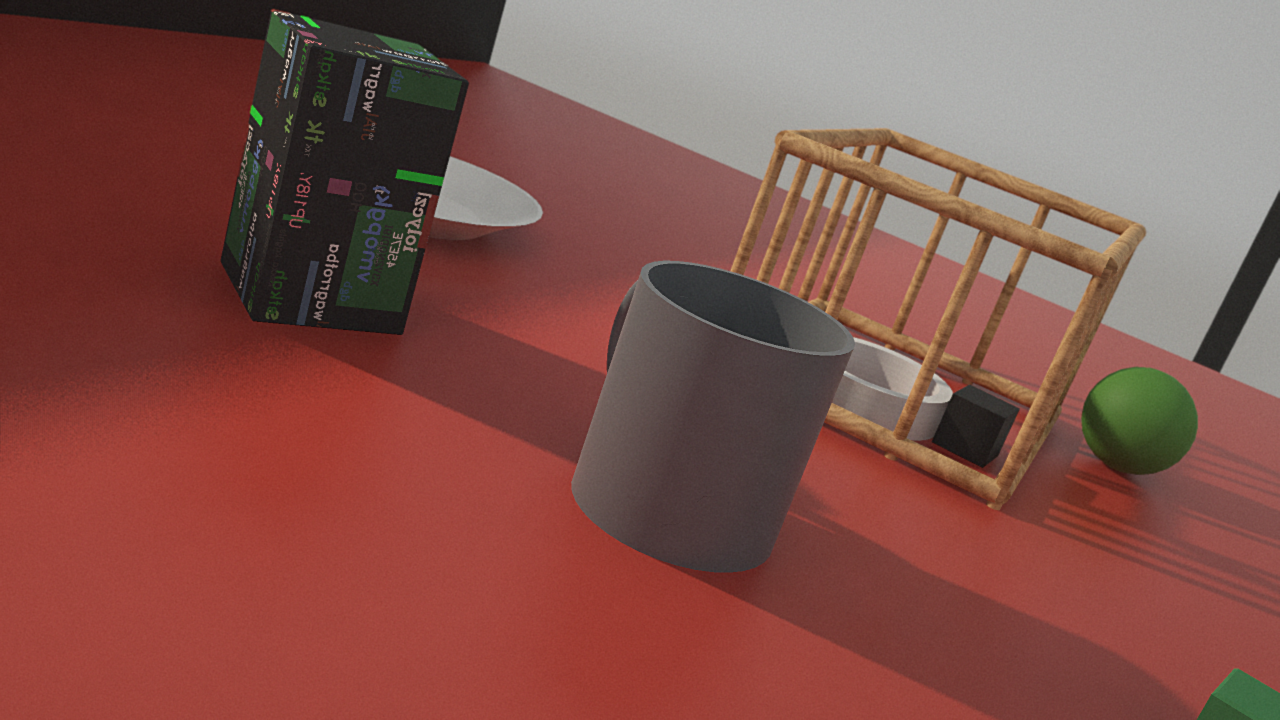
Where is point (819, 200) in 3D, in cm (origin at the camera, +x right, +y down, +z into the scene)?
(11.1, -9.8, 73.6)

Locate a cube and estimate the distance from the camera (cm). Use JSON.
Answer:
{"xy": [975, 425], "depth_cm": 66.9}

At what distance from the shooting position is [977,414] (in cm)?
66.8

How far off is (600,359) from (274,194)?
0.194m

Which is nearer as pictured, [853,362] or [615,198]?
[853,362]

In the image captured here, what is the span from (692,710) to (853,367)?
1.318 feet

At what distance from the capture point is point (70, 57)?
0.876 meters

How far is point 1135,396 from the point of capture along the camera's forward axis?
0.712 m

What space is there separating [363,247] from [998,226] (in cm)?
30.8

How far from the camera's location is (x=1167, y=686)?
494 millimetres

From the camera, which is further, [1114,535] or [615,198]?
[615,198]

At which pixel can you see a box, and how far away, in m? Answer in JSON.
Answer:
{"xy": [339, 176], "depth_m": 0.532}

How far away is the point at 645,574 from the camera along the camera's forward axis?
0.445 m

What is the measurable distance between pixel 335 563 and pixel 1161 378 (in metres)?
0.531

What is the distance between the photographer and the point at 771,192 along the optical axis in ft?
2.108

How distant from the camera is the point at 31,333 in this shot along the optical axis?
46.8 cm

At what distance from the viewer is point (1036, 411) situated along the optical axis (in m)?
0.599

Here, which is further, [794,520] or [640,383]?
[794,520]

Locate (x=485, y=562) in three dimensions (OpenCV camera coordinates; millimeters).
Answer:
(-54, 71, 418)
